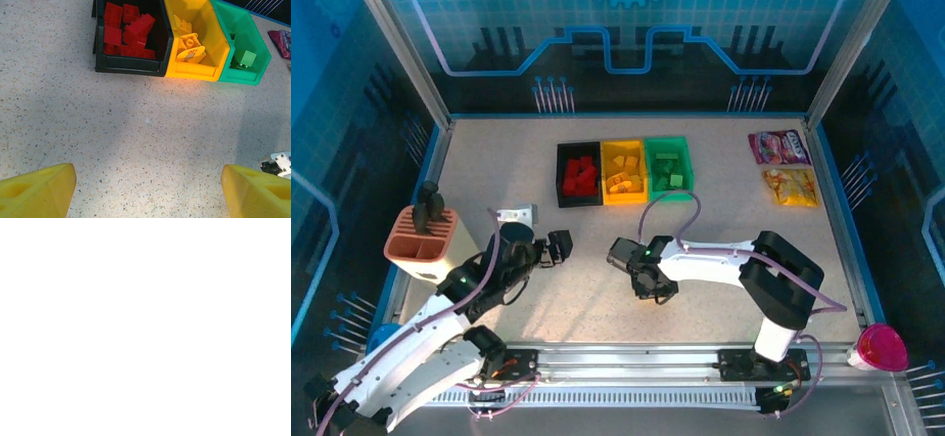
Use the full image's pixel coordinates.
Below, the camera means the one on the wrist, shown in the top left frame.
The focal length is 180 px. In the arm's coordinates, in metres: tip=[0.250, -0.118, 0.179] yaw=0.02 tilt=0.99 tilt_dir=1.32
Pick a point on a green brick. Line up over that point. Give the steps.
Green brick: at (248, 58)
Going straight down, the gripper lands at: (99, 186)
Gap right in the image ≈ 0.276 m
Gap up in the image ≈ 0.261 m
Image right, in the arm's axes = (cos(yaw), sin(yaw)) = (cos(0.02), sin(0.02)) = (1.000, 0.020)
Image up, in the arm's axes = (-sin(yaw), cos(yaw)) = (-0.020, 1.000)
Move = gap right × image right + gap up × image up = 0.276 × (1.000, 0.020) + 0.261 × (-0.020, 1.000) = (0.271, 0.267) m
New position = tip + move = (0.250, -0.118) + (0.271, 0.267) = (0.521, 0.149) m
Distance to move = √(0.271² + 0.267²) = 0.380 m
Lined up before moving (within 0.02 m)? 0.380 ≥ 0.02, so no
